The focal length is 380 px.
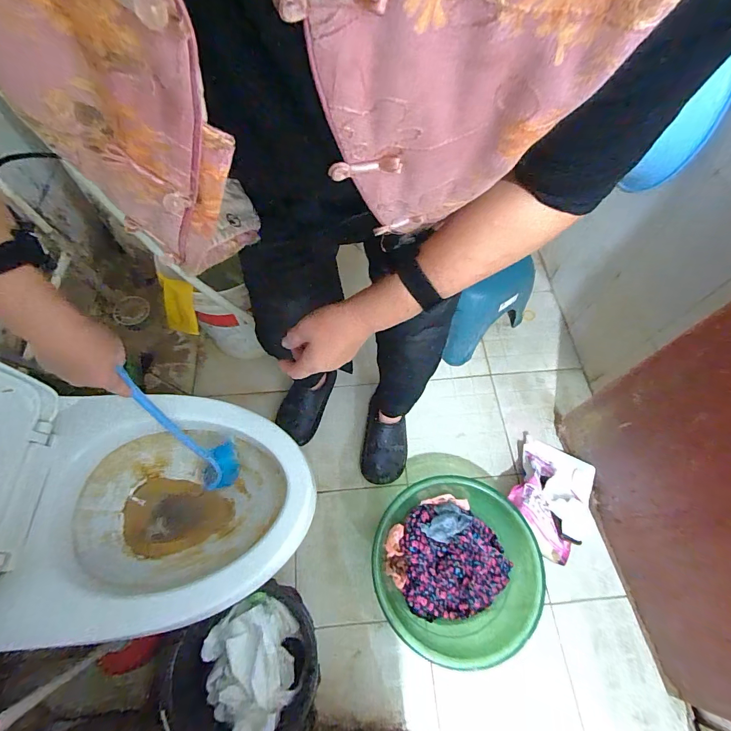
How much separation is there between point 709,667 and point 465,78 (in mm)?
1071

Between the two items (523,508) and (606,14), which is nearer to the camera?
(606,14)

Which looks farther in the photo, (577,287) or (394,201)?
(577,287)

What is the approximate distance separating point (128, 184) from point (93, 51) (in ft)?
0.241

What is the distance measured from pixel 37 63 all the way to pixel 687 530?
1068 millimetres

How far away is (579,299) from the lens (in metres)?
1.167

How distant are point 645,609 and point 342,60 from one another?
1137mm

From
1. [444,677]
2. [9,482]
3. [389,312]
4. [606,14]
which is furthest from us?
[444,677]

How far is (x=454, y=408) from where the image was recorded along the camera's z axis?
1118mm

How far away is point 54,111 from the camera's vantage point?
0.604 ft

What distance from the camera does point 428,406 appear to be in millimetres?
1109

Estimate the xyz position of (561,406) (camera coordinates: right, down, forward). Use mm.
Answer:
(574, 119, 1108)

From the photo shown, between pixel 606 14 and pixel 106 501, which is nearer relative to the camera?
pixel 606 14

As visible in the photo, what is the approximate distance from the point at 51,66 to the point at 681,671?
1224mm

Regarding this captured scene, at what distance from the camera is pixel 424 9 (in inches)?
5.84

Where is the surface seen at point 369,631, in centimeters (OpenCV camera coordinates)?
(0.9, 60.4, 86.0)

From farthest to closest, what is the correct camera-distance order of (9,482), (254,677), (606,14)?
(254,677) > (9,482) > (606,14)

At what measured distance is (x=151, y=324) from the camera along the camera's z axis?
3.867 feet

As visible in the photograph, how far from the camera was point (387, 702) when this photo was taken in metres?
0.805

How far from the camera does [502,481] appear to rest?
1020mm

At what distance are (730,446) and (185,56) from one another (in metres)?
0.877

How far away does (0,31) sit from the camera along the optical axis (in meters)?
0.151

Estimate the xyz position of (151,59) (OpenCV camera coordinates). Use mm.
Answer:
(-84, -120, 148)
